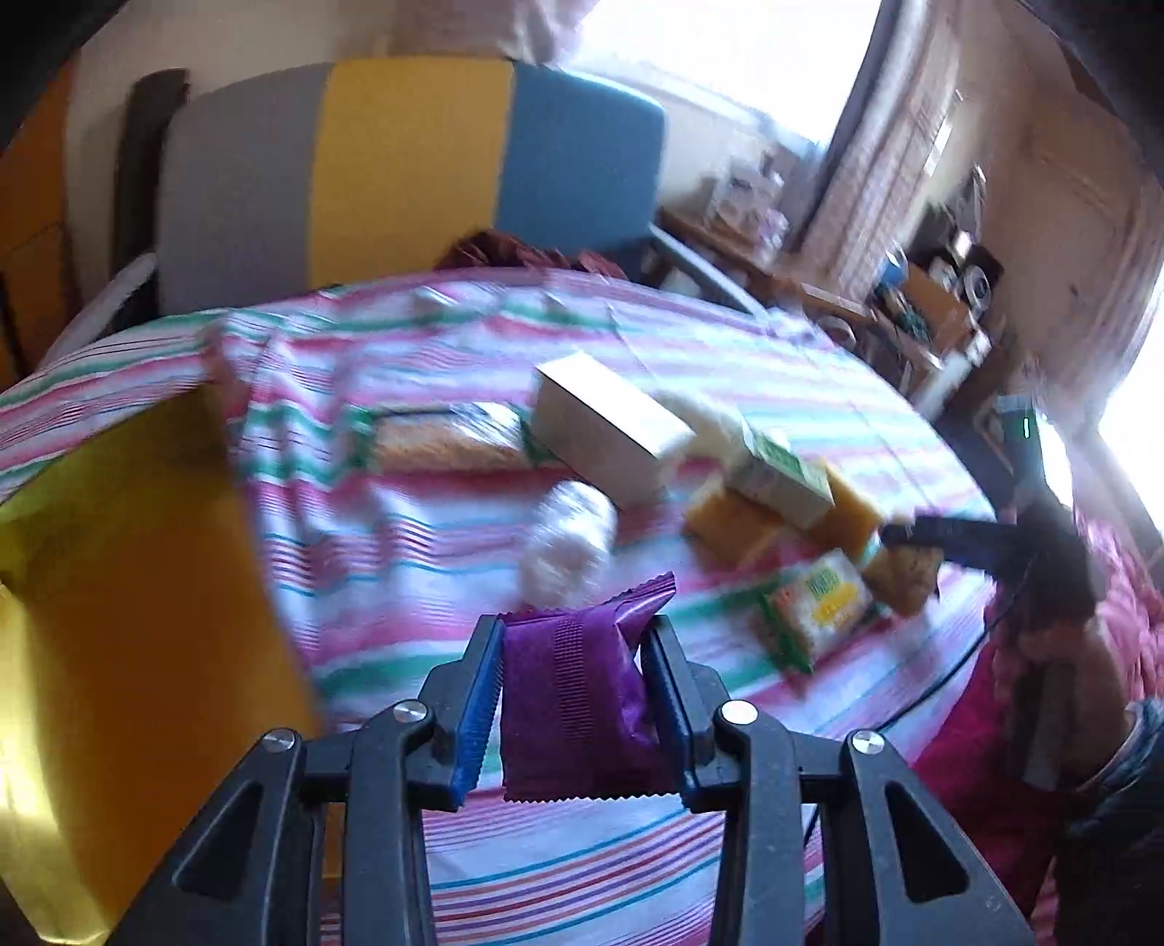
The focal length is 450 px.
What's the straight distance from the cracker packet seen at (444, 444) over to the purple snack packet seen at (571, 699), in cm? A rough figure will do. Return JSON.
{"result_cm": 20}
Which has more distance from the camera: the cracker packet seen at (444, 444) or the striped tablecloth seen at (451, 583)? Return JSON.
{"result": "cracker packet"}
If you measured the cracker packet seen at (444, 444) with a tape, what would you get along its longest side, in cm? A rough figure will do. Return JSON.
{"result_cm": 9}
